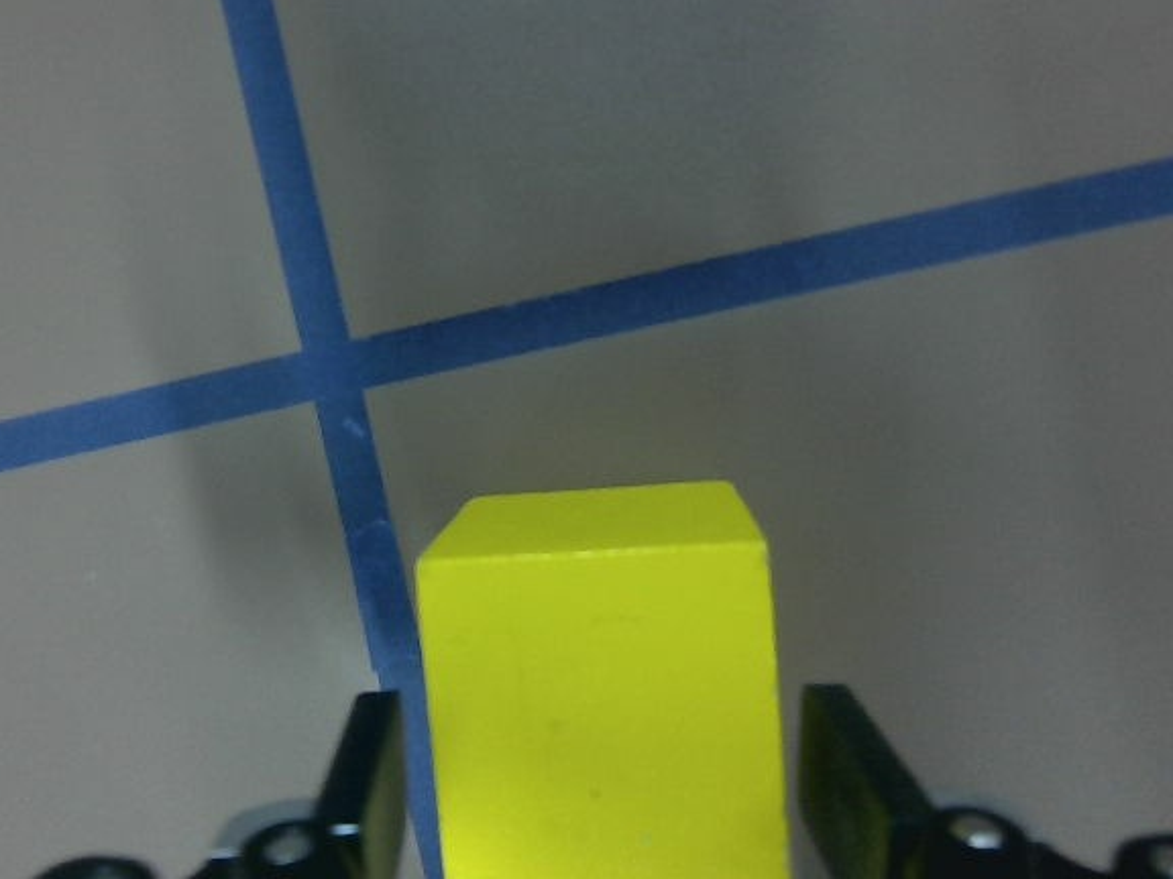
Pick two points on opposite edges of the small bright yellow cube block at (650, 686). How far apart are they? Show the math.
Physical size ≈ 4.8 cm
Edge pixels: (431, 701), (776, 678)
Size in pixels = √((776 - 431)² + (701 - 678)²) = 346 px
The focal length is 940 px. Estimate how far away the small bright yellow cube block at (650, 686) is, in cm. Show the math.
Depth = focal length · physical size / size in pixels = 940 · 4.8 / 346 = 13.0 cm
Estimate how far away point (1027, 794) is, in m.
0.176
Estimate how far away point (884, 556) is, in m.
0.175
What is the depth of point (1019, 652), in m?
0.174
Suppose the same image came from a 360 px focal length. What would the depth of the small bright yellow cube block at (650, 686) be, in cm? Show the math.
Depth = focal length · physical size / size in pixels = 360 · 4.8 / 346 = 5.0 cm
